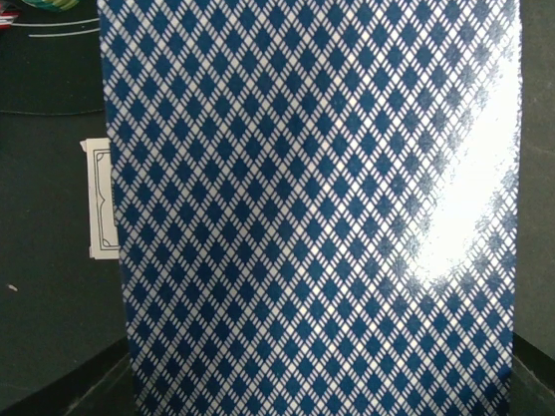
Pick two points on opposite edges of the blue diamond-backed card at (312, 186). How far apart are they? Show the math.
Physical size: about 6.5 cm
Opposite edges: (114, 186), (516, 186)
Size in pixels = 516 - 114 = 402 px
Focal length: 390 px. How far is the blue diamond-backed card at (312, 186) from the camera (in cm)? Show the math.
Distance from the camera = focal length * physical size / size in pixels = 390 * 6.5 / 402 = 6.3 cm
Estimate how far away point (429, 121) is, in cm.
6.1
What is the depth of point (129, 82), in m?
0.061
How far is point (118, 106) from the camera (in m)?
0.061
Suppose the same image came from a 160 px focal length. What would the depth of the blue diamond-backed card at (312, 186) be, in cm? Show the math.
Distance from the camera = focal length * physical size / size in pixels = 160 * 6.5 / 402 = 2.6 cm
